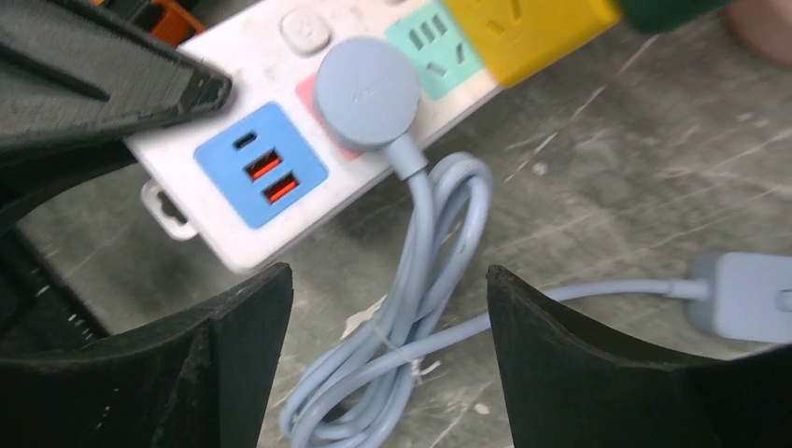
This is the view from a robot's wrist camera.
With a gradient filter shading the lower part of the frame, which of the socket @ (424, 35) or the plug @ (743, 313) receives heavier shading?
the plug
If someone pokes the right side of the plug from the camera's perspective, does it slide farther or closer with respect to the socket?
closer
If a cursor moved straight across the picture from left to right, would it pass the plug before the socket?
no
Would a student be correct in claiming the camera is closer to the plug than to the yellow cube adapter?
no
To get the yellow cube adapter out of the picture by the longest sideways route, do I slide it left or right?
left
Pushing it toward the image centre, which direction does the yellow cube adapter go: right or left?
left
